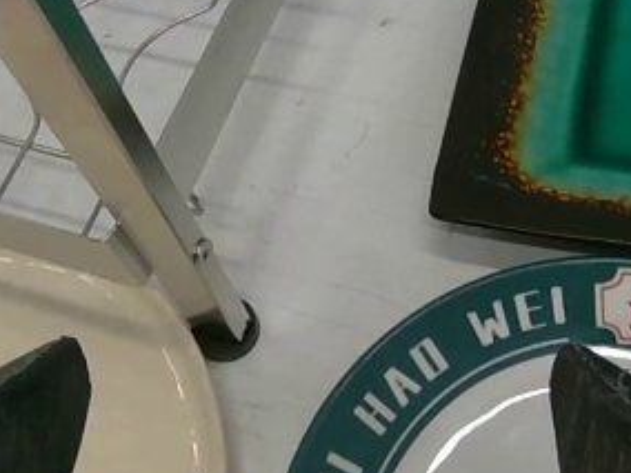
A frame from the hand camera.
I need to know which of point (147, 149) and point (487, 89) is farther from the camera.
Point (487, 89)
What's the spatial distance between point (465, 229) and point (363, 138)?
58 mm
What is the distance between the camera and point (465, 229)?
316 mm
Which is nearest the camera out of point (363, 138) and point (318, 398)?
Point (318, 398)
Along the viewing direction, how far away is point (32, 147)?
372 mm
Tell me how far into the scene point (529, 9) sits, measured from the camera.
338 mm
